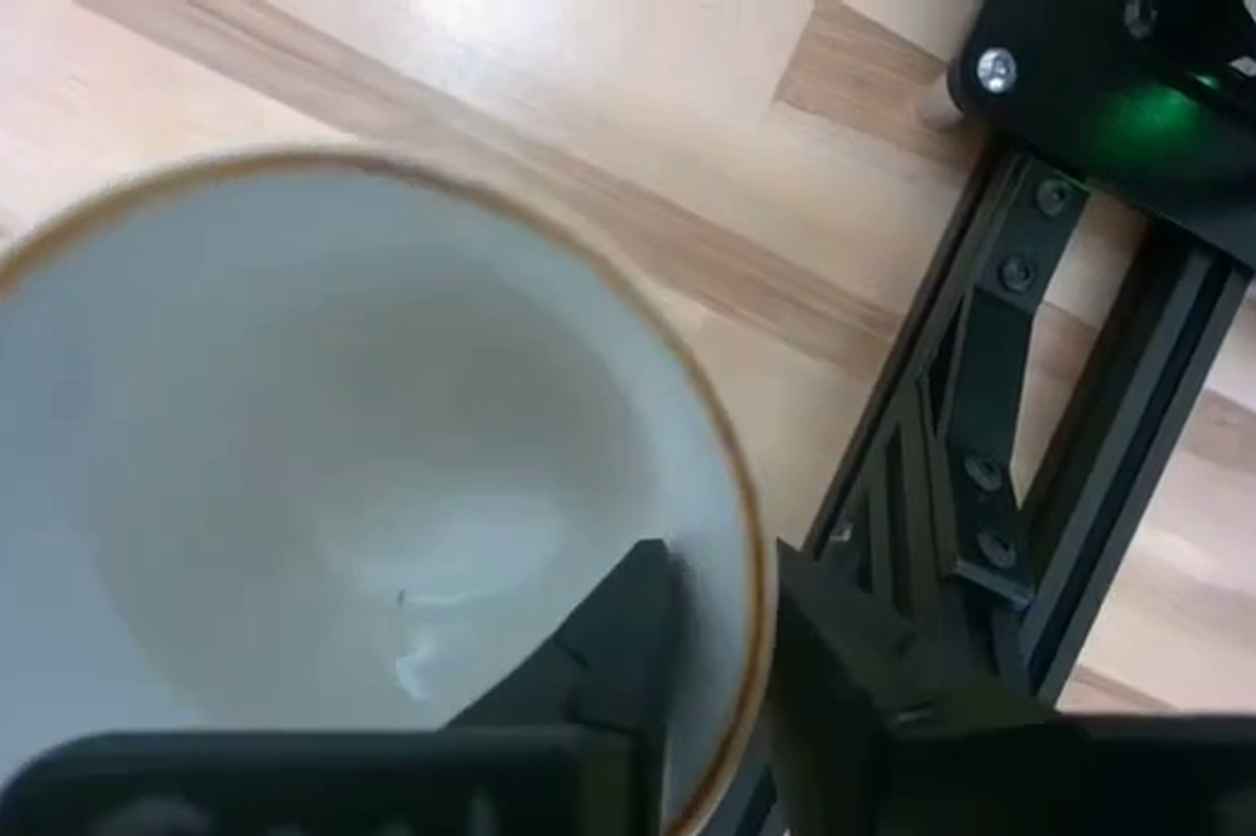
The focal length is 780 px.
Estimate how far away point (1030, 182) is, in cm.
18.7
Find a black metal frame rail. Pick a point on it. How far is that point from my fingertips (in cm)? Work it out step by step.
Where the fingertips would meet: at (702, 564), depth ≈ 10.9 cm
Black metal frame rail: at (992, 568), depth ≈ 14.8 cm
Ahead = object depth - fingertip depth = 14.8 - 10.9 = 3.9 cm
Right of the fingertips ≈ 6.0 cm
Down from the fingertips ≈ 0.8 cm
Total distance = √(ahead² + right² + down²) = √(3.9² + 6.0² + 0.8²) = 7.2 cm
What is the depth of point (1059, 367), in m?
0.217
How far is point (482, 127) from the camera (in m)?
0.191
